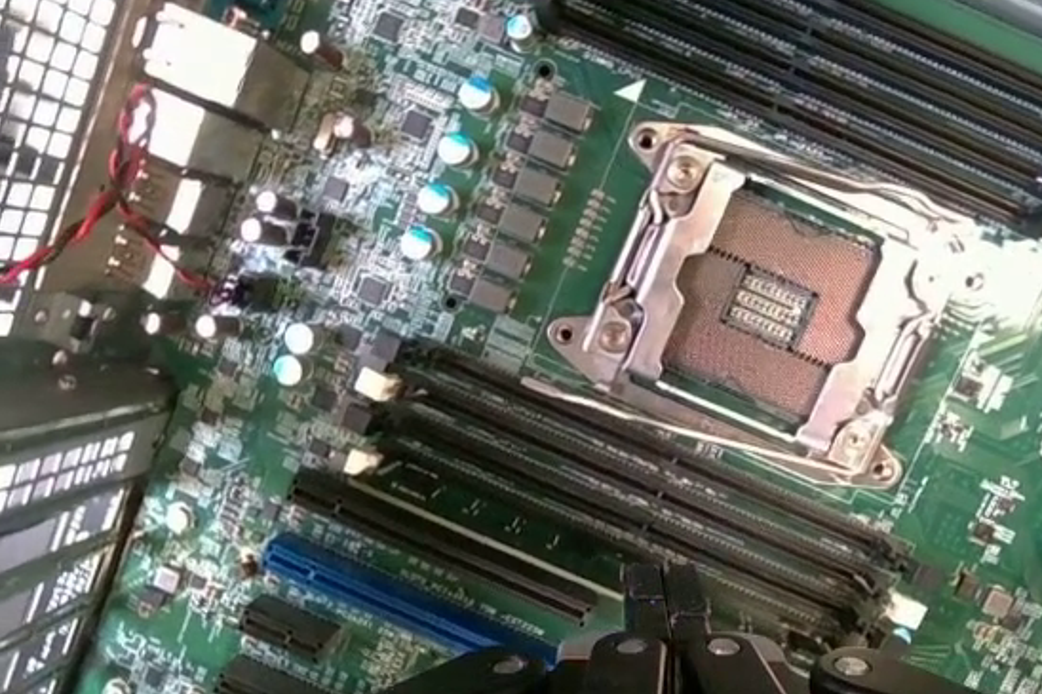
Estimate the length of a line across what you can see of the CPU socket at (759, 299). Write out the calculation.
Actual span ≈ 8.3 cm
Edge pixels: (620, 253), (923, 354)
Span in pixels = √((923 − 620)² + (354 − 253)²) = 319 px
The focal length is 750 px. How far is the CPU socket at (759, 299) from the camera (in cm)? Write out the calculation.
Depth = focal length × actual span ÷ span in pixels = 750 × 8.3 ÷ 319 = 19.5 cm
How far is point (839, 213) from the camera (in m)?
0.19
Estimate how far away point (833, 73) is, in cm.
19.0
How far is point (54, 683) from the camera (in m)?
0.21
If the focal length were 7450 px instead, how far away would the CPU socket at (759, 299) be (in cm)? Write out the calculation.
Depth = focal length × actual span ÷ span in pixels = 7450 × 8.3 ÷ 319 = 193.8 cm
